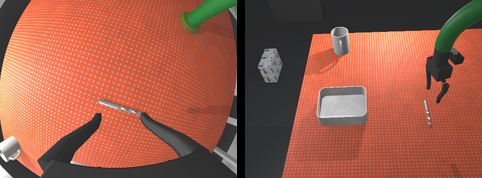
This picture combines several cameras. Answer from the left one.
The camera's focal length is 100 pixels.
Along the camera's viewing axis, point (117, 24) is 23.9 centimetres out.
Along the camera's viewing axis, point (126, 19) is 23.9 centimetres out.
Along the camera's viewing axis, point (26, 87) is 23.4 centimetres out.
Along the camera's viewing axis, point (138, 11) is 23.8 centimetres out.
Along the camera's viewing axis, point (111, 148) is 26.4 centimetres out.
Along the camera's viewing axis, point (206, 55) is 26.2 centimetres out.
